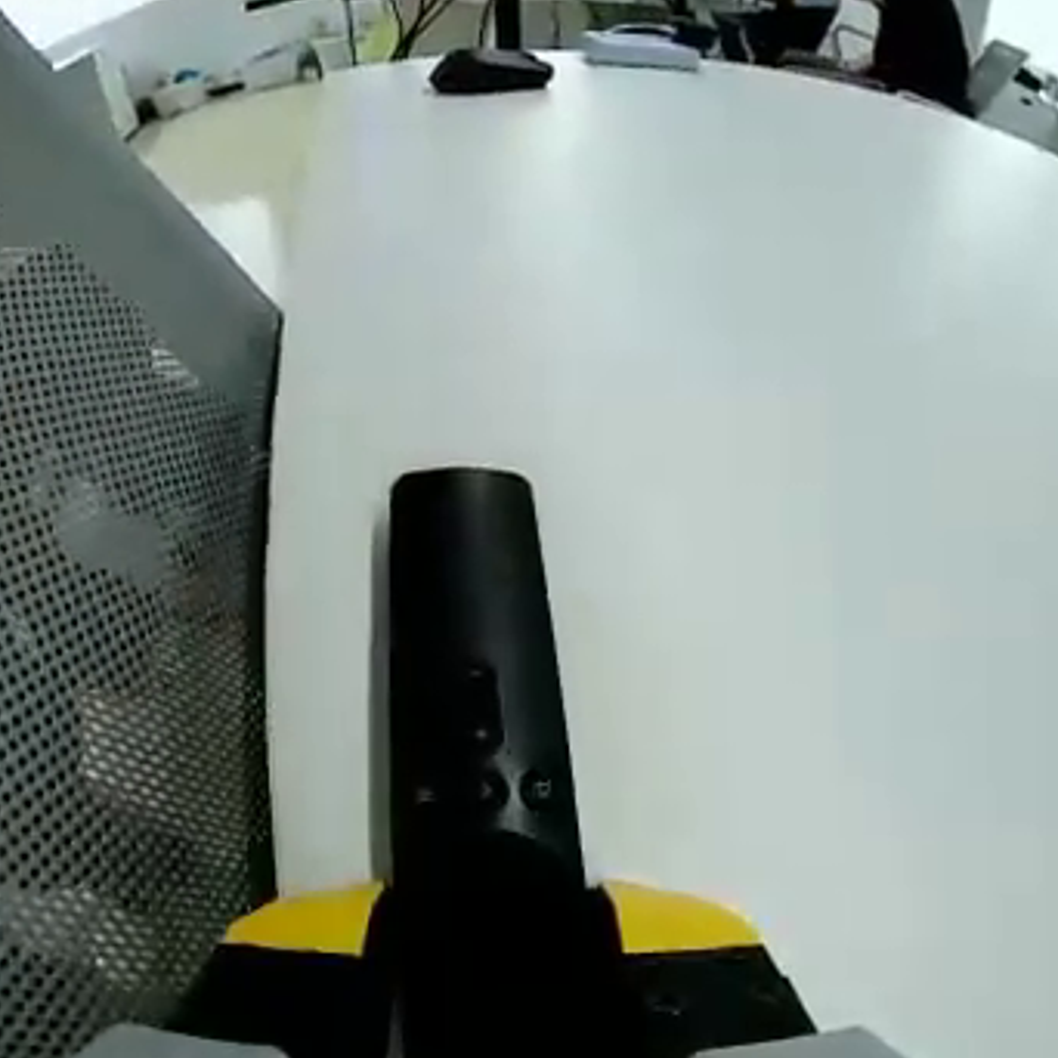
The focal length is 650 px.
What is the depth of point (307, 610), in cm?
16.9
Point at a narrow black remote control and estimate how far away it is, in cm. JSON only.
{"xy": [502, 926], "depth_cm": 11.0}
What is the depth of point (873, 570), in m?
0.166
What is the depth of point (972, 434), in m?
0.194
